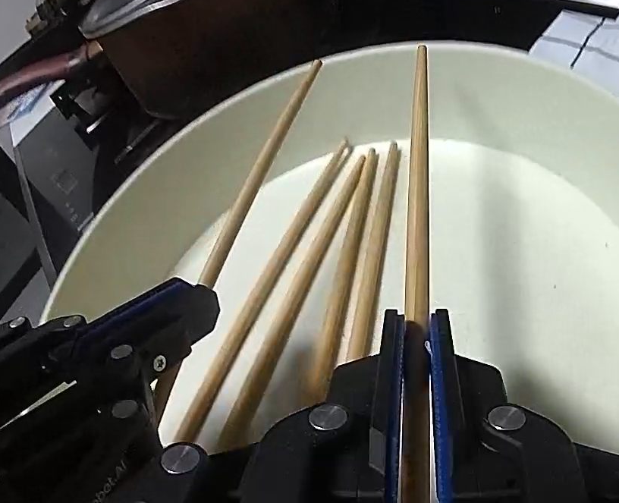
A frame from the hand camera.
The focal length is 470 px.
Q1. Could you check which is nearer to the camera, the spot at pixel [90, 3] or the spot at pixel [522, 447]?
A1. spot at pixel [522, 447]

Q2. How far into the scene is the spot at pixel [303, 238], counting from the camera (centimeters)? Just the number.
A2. 24

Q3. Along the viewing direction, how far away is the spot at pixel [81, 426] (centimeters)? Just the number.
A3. 10

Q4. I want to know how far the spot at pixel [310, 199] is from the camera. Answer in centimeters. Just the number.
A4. 25

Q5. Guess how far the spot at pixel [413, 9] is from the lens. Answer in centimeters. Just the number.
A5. 42

